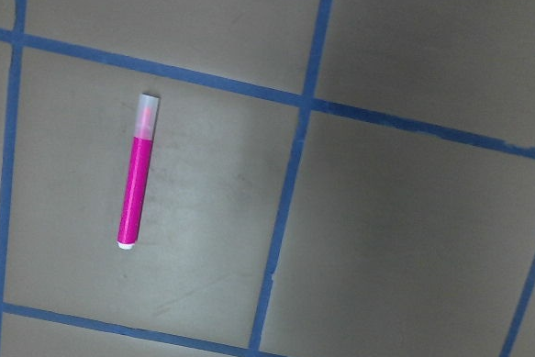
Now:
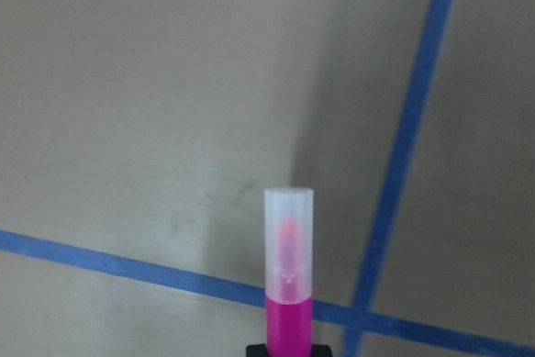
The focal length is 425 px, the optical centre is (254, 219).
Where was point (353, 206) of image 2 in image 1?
[305, 31]
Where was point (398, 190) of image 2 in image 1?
[332, 20]
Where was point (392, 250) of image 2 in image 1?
[329, 58]
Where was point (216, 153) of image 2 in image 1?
out of view
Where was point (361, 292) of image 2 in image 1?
[310, 86]
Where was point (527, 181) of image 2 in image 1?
[408, 13]
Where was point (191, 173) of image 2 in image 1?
[207, 10]
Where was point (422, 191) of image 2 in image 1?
[346, 20]
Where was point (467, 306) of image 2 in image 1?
[374, 94]
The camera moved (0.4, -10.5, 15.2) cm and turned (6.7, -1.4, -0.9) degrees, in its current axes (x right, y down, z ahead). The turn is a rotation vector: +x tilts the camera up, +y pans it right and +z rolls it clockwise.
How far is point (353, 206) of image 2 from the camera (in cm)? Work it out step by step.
In image 1: (305, 31)
Lens distortion: small
With the camera's turn undone = (305, 31) rotated by (-6.7, 1.4, 0.9) degrees = (316, 88)
Disparity in y = 88 - 206 = -118 px
Pixels from centre = 88 - 219 = -131 px
Depth = (focal length * move down - pixels from centre * move ahead) / disparity = (425 * (-10.5) - (-131) * 15.2) / (-118) = (-4462.5 - (-1991.2)) / (-118) = -2471.3 / (-118) = 20.9 cm
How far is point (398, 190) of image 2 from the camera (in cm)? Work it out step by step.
In image 1: (332, 20)
Lens distortion: small
With the camera's turn undone = (332, 20) rotated by (-6.7, 1.4, 0.9) degrees = (342, 78)
Disparity in y = 78 - 190 = -112 px
Pixels from centre = 78 - 219 = -141 px
Depth = (focal length * move down - pixels from centre * move ahead) / disparity = (425 * (-10.5) - (-141) * 15.2) / (-112) = (-4462.5 - (-2143.2)) / (-112) = -2319.3 / (-112) = 20.7 cm
